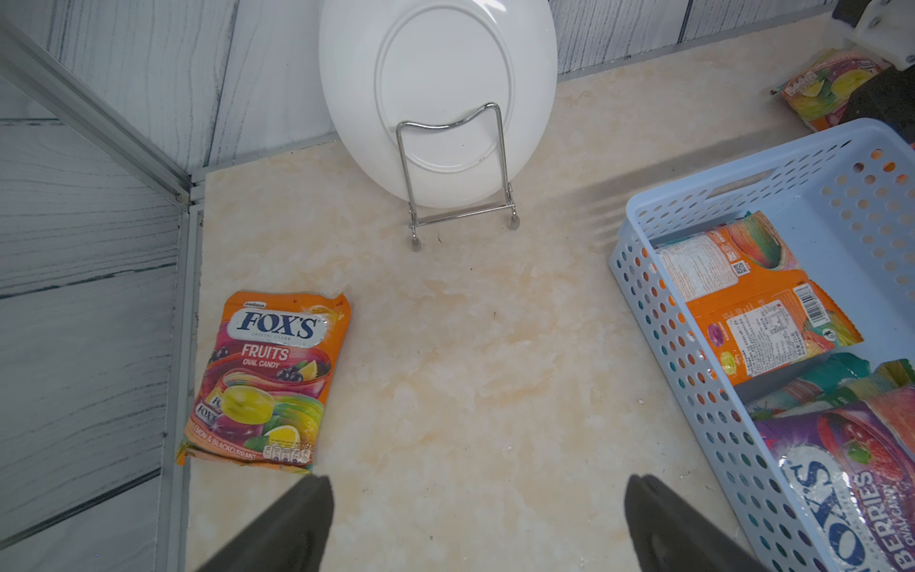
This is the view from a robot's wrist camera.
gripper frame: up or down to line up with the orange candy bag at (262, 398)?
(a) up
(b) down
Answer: (b)
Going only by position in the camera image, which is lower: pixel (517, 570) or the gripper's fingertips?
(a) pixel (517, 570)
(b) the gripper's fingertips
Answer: (a)
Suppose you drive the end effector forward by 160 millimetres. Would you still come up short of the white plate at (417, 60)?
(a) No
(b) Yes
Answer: (b)
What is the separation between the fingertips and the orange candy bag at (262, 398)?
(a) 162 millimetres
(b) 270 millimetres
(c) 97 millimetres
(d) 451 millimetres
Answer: (b)
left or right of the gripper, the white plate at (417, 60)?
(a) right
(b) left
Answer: (b)
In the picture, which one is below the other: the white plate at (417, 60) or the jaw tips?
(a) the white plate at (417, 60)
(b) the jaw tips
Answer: (b)
